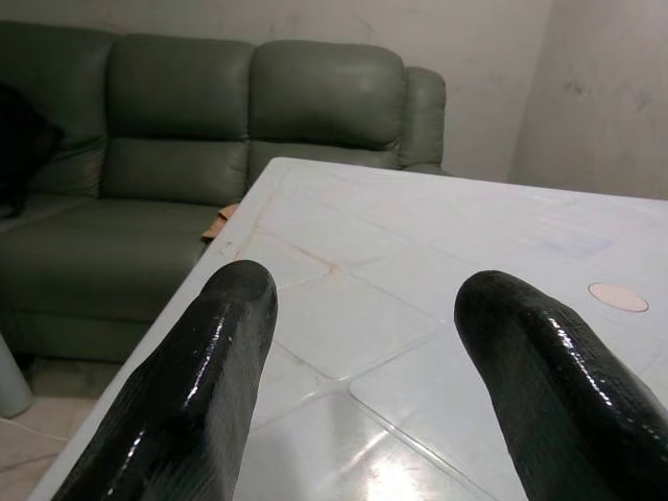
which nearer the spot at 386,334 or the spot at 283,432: The spot at 283,432.
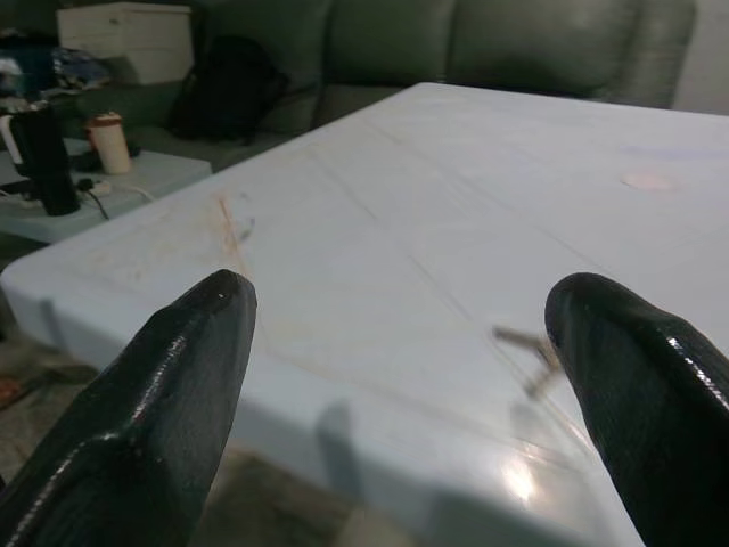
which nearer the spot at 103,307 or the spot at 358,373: The spot at 358,373.
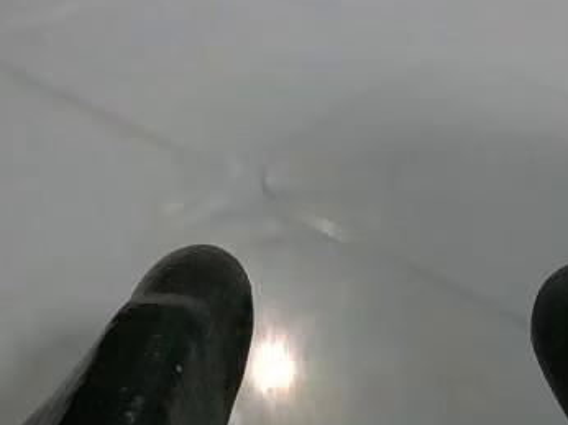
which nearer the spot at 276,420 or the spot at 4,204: The spot at 276,420.
